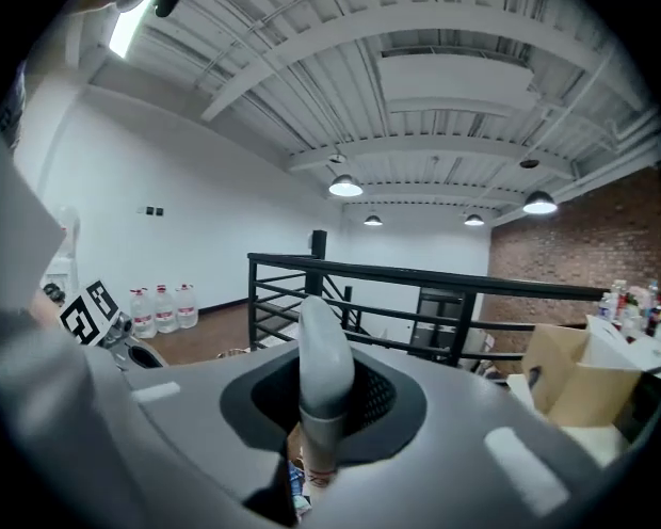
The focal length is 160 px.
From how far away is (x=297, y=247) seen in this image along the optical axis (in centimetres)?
388.4

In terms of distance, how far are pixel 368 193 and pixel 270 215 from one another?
278.2 cm

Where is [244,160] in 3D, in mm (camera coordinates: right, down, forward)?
(-1393, -1684, 2145)

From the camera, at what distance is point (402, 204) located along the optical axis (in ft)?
17.804

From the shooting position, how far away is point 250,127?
2.001 meters

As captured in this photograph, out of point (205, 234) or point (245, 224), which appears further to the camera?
point (245, 224)

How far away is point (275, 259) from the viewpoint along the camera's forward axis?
107.4 cm

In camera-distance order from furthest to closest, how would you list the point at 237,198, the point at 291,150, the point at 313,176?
the point at 313,176 → the point at 291,150 → the point at 237,198

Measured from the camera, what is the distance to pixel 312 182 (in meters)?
4.002

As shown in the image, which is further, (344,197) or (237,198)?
(344,197)

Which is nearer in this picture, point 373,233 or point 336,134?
point 336,134

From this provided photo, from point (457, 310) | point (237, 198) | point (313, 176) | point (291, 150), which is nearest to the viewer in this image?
point (237, 198)

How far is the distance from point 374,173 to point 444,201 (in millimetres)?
2925

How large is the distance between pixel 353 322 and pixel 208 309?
3883 millimetres

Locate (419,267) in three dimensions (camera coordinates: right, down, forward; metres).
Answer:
(3.184, 0.106, 5.331)

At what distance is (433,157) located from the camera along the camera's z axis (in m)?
2.437

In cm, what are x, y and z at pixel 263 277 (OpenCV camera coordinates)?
(-130.0, 26.4, 300.2)

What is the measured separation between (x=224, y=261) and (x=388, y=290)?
532.6 centimetres

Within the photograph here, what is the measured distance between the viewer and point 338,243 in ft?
20.282

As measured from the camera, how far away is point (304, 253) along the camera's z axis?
4182 millimetres

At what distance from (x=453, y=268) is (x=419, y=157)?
4.098 metres

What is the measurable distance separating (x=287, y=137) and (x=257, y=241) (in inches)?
77.49

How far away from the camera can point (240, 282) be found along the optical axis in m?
2.530
